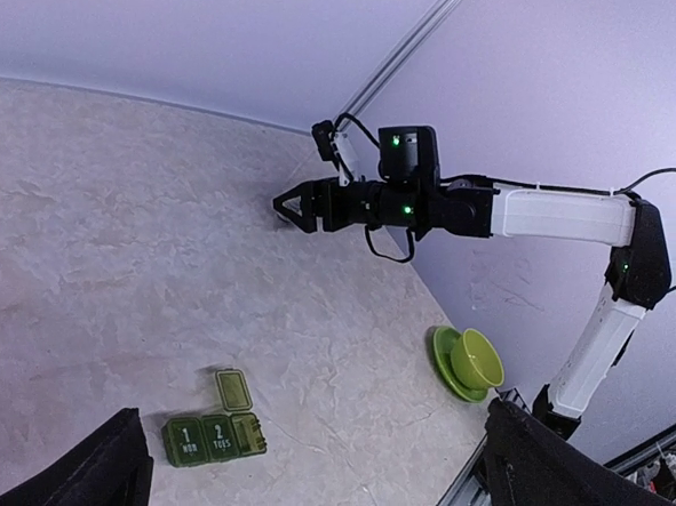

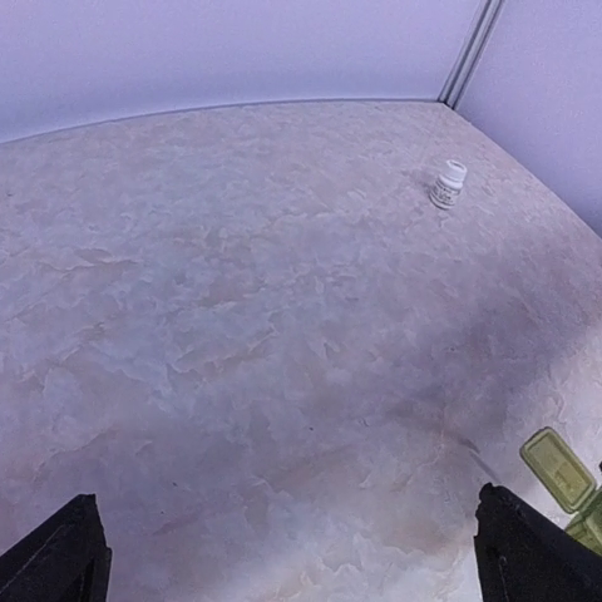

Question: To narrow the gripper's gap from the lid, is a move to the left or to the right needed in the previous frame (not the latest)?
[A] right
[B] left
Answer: B

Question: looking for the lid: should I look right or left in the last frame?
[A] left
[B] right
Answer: B

